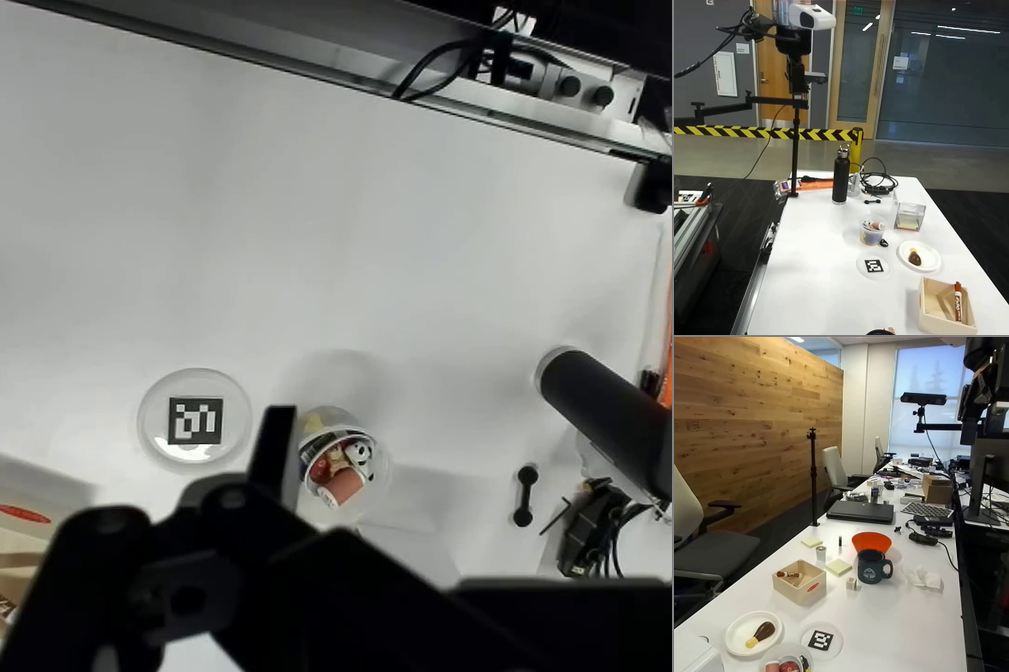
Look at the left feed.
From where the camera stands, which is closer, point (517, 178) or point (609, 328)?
point (517, 178)

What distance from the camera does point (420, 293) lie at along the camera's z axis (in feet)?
2.398

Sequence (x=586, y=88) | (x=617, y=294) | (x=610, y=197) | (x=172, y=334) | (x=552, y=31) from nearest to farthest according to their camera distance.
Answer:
(x=172, y=334) < (x=610, y=197) < (x=617, y=294) < (x=586, y=88) < (x=552, y=31)

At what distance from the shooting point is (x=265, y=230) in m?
0.672

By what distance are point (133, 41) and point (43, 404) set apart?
0.354 meters

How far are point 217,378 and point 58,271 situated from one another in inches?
7.30

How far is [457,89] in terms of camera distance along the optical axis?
68.1 cm

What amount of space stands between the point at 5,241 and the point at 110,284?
0.317 feet

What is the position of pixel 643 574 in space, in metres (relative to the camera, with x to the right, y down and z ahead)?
(0.434, 0.336, 0.953)

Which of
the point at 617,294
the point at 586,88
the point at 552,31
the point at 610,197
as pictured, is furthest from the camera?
the point at 552,31

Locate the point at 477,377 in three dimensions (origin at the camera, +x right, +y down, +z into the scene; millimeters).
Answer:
(163, 48, 785)

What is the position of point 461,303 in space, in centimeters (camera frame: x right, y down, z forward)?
(13.8, -3.6, 74.5)

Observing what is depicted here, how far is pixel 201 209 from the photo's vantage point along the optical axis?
2.140ft

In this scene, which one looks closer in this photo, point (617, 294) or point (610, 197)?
point (610, 197)

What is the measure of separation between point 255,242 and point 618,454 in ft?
1.326

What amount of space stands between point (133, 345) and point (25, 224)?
0.147 meters

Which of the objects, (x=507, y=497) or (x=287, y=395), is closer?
(x=287, y=395)

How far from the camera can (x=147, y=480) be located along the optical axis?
743 mm

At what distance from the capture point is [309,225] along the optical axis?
679mm

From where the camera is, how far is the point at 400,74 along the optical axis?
671 millimetres

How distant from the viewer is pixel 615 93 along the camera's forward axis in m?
0.887

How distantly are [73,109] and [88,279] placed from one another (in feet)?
0.500

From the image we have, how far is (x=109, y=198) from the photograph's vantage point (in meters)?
0.632
